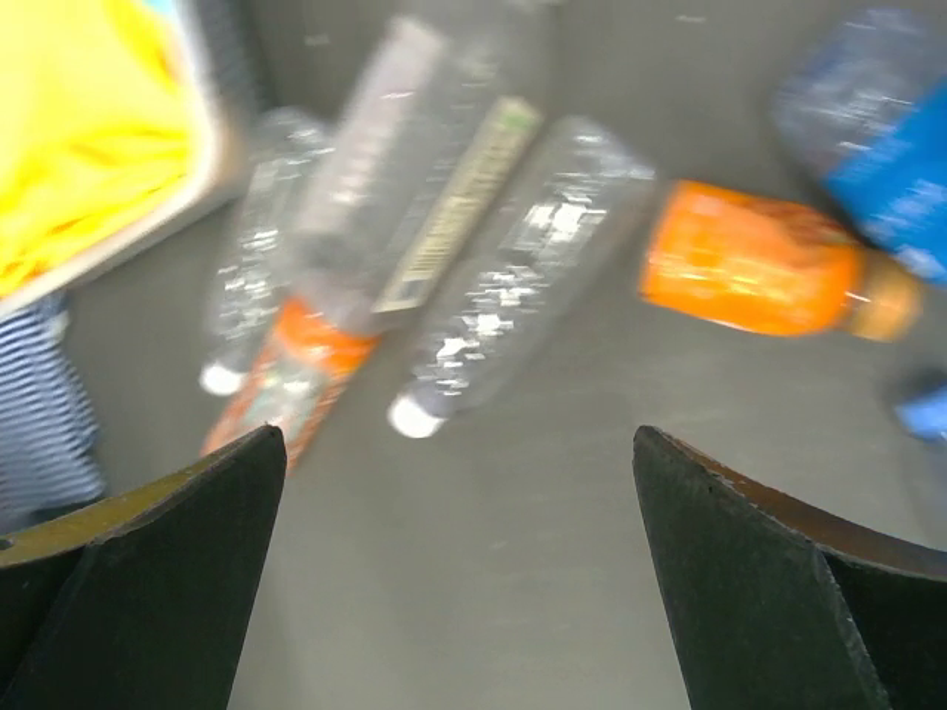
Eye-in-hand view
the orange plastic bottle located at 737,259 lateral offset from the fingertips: Right: 124 mm.
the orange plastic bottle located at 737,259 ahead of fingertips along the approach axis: 122 mm.
